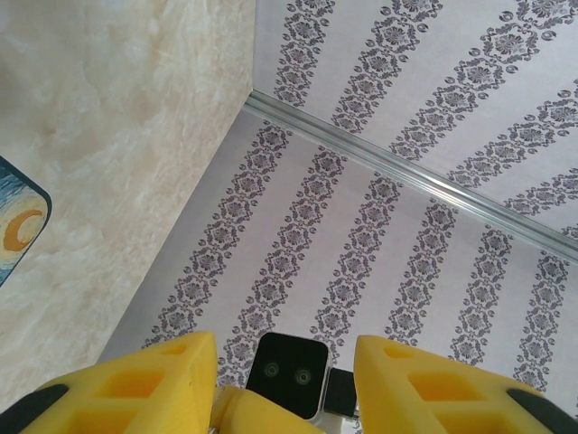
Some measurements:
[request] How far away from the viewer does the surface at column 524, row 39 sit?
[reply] 17.3 inches
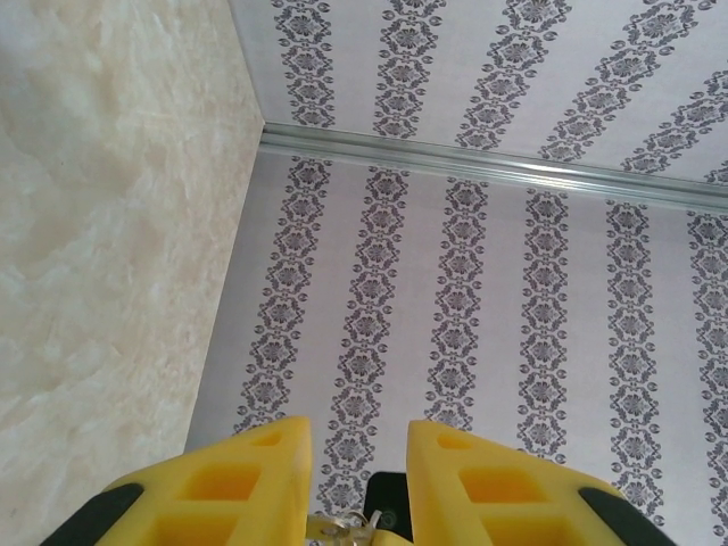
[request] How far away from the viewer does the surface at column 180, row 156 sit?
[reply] 16.8 inches
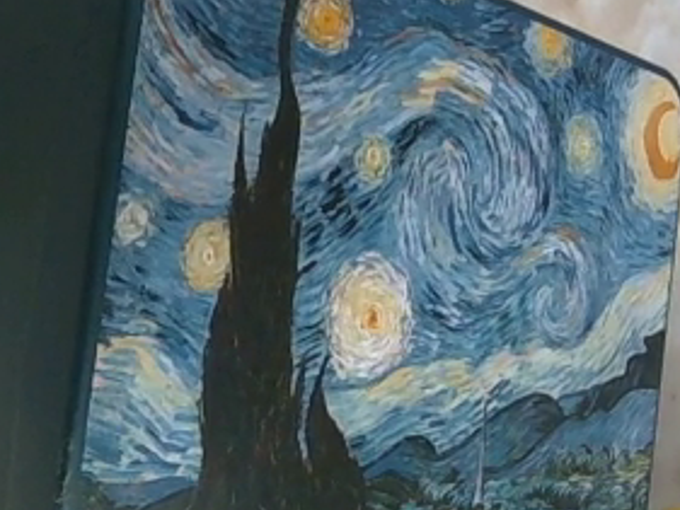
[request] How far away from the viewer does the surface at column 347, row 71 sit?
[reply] 6.7 inches
